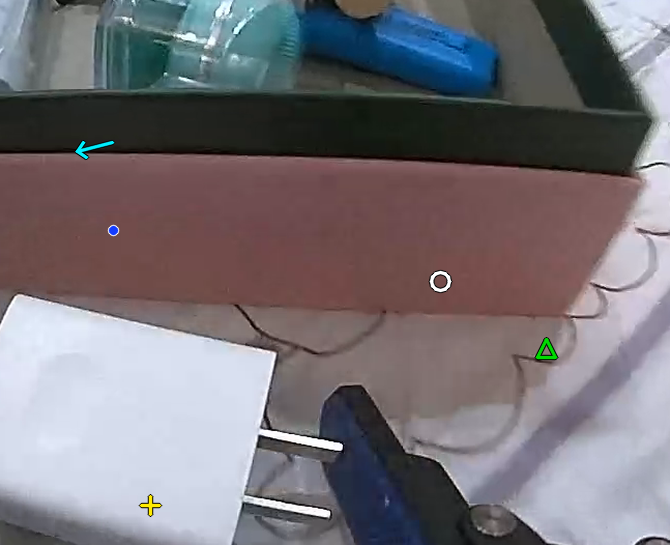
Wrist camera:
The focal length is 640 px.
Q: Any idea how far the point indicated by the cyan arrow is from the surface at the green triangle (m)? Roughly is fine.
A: 0.11
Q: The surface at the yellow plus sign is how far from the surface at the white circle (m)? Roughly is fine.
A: 0.08
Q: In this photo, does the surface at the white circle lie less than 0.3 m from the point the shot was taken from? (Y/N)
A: Y
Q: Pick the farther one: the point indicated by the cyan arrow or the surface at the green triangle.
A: surface at the green triangle
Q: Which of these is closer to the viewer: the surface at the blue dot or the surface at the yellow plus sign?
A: surface at the yellow plus sign
